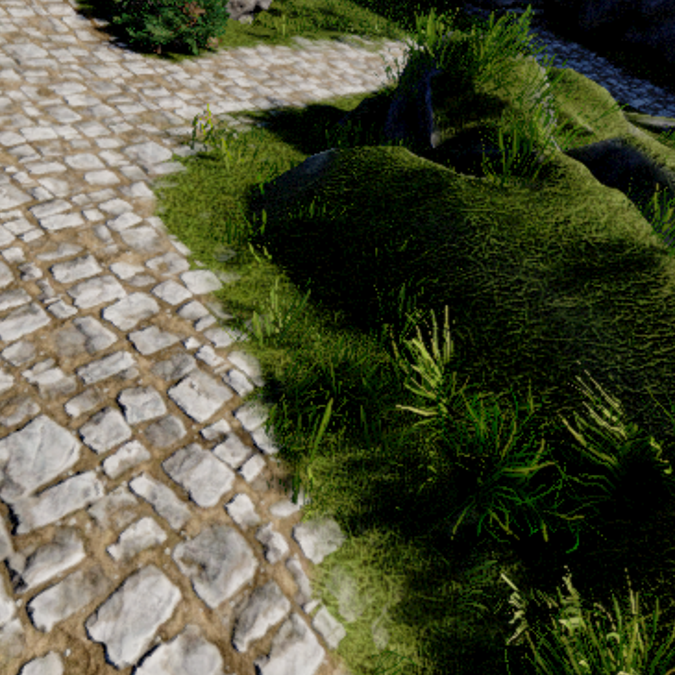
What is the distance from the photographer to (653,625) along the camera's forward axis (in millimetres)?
3485

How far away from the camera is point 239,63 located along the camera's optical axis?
29.8ft

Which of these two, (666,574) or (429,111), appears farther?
(429,111)

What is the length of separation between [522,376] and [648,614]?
61.3 inches

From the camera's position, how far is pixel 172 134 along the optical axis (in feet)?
22.1

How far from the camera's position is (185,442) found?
12.5 ft

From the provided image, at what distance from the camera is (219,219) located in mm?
5851

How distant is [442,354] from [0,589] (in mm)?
3209

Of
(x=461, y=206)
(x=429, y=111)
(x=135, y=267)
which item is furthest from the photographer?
(x=429, y=111)

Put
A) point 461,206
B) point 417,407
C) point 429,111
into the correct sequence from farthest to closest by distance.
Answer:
point 429,111 → point 461,206 → point 417,407

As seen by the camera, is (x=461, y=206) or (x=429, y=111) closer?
(x=461, y=206)

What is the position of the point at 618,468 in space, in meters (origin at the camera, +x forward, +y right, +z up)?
(4.18, 1.81, -0.81)

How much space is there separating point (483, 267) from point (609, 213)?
1.40 meters

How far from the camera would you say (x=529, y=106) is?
746 cm

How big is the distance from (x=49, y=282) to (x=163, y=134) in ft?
9.80

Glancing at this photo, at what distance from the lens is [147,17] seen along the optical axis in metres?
8.25

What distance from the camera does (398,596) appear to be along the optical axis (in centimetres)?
388

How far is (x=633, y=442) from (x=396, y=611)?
76.1 inches

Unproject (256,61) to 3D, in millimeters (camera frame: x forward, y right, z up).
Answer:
(9373, -1391, 4698)

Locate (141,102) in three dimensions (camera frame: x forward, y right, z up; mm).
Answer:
(7063, -2527, 3030)

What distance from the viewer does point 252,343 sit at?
15.2ft

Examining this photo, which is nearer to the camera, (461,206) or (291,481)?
(291,481)

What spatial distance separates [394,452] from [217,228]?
2.87 metres
